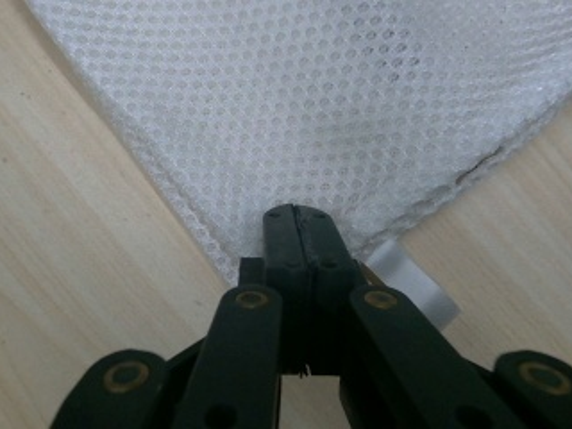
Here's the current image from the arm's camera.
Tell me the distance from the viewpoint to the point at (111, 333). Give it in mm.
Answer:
117 mm
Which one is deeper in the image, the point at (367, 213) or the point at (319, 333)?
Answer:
the point at (367, 213)
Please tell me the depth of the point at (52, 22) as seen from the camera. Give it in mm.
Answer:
115 mm
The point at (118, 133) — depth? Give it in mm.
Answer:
118 mm
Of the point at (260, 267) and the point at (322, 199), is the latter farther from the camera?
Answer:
yep
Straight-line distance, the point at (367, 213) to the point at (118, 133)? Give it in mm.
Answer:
79 mm
